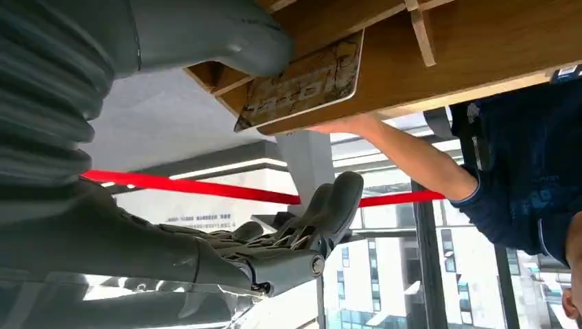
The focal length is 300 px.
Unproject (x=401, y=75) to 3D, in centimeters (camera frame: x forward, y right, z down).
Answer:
(13.2, 4.9, -4.1)

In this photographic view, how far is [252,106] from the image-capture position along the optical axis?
0.420 ft

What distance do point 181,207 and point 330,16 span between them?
376.5cm

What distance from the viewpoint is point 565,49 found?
0.103m

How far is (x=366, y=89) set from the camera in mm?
140

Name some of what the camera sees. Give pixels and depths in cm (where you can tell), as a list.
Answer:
- card (303, 82)
- box (467, 55): 11.8 cm

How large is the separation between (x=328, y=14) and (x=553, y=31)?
81 millimetres

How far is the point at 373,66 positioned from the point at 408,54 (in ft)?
0.053

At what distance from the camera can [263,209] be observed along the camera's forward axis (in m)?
3.095

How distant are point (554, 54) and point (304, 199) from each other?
3.766ft

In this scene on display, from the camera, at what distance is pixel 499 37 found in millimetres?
113

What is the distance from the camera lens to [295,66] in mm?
129

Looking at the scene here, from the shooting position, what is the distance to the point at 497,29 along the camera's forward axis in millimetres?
114

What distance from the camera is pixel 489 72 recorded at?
113 millimetres

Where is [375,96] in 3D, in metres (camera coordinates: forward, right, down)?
(0.137, 0.039, -0.033)
